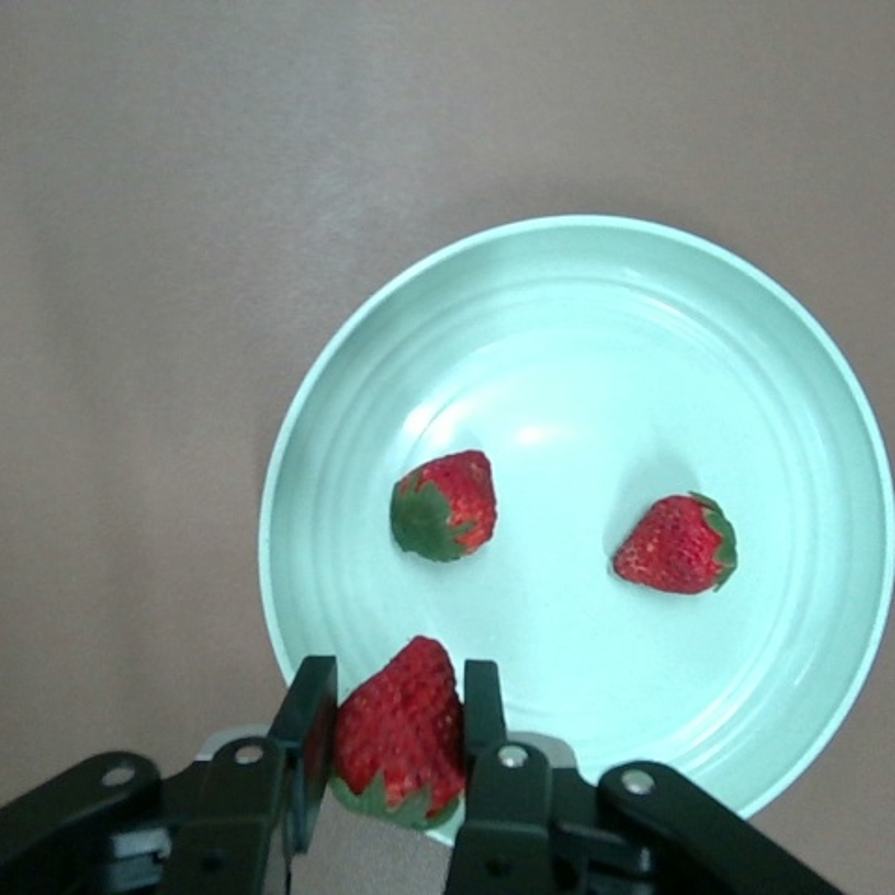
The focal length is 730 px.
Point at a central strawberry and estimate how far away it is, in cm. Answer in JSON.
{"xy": [398, 728], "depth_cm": 14.2}
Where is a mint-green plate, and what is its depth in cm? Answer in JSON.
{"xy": [621, 362], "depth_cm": 24.1}
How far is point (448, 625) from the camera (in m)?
0.235
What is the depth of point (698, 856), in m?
0.093
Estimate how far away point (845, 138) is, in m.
0.255
